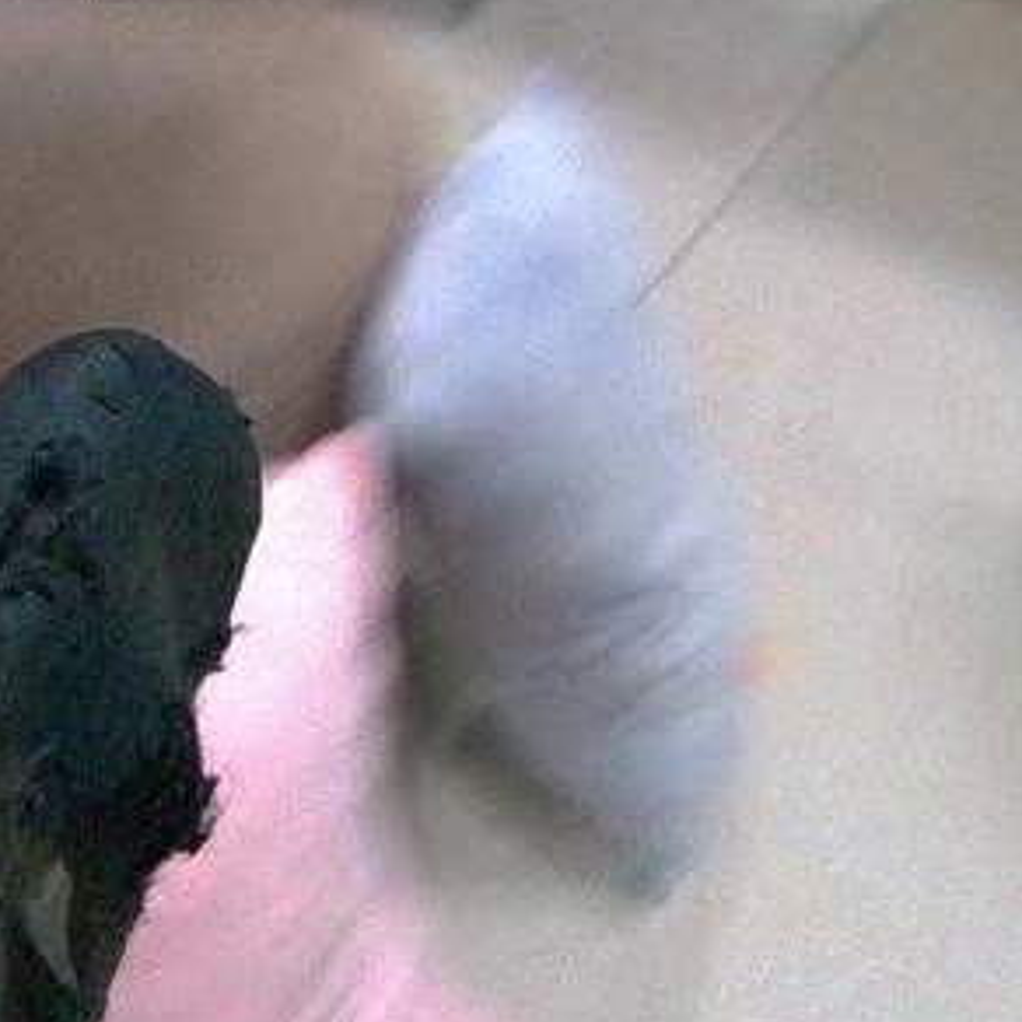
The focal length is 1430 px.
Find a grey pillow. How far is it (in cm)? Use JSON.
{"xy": [512, 372], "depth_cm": 61.5}
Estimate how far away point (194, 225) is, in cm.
60.7
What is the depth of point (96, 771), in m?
0.072
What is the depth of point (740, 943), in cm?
76.1
